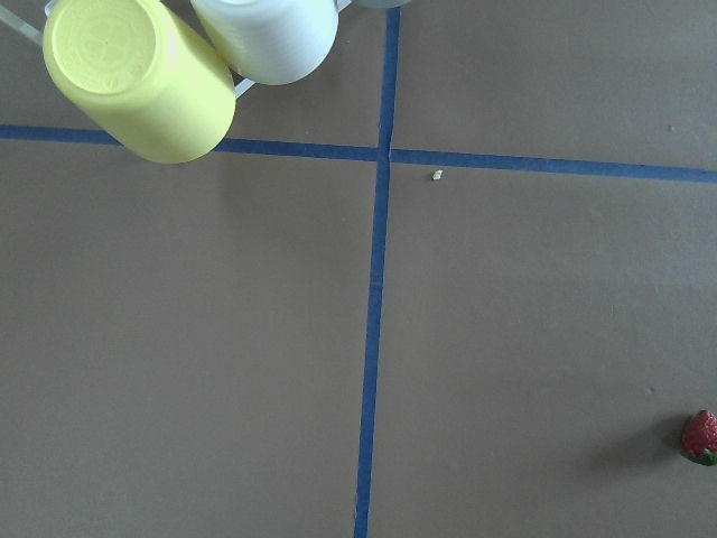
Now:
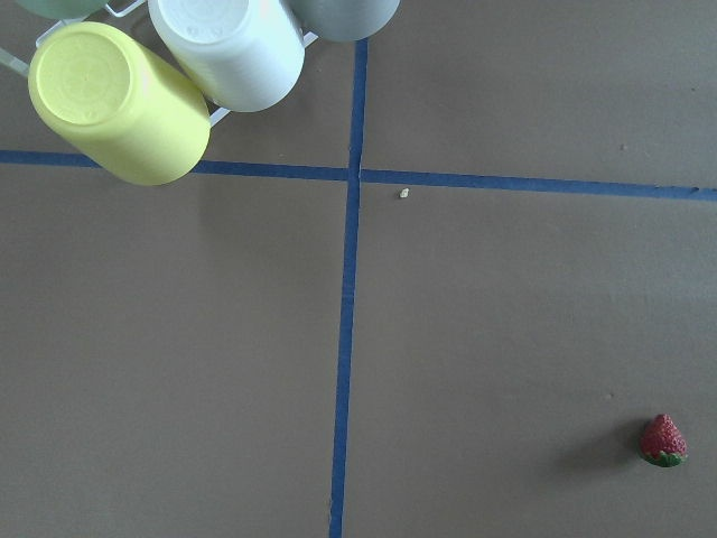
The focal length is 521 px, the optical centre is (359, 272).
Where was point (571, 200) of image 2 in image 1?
[615, 183]
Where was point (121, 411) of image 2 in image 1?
[137, 402]
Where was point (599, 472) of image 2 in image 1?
[637, 469]
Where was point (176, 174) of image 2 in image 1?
[199, 152]
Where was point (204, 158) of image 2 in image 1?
[227, 135]
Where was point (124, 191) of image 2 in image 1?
[140, 170]
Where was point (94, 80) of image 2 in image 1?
[116, 44]
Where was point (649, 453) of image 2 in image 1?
[691, 451]
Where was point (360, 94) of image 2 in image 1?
[391, 68]
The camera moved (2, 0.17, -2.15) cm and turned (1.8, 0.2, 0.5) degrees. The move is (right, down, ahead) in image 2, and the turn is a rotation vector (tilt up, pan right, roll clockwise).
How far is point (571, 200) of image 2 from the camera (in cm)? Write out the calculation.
In image 1: (615, 183)
Lens distortion: small
Without the rotation = (615, 183) rotated by (-1.8, -0.2, -0.5) degrees = (611, 198)
Parallax in x = 611 - 571 = 40 px
Pixels from centre = 611 - 359 = 252 px
Depth = (focal length × move right - pixels from centre × move ahead) / parallax = (521 × 2 - 252 × (-2.15)) / 40 = (1042 - (-541.8)) / 40 = 1583.8 / 40 = 39.6 cm
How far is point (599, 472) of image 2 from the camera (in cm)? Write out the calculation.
In image 1: (637, 469)
Lens distortion: small
Without the rotation = (637, 469) rotated by (-1.8, -0.2, -0.5) degrees = (640, 485)
Parallax in x = 640 - 599 = 41 px
Pixels from centre = 640 - 359 = 281 px
Depth = (focal length × move right - pixels from centre × move ahead) / parallax = (521 × 2 - 281 × (-2.15)) / 41 = (1042 - (-604.15)) / 41 = 1646.15 / 41 = 40.2 cm
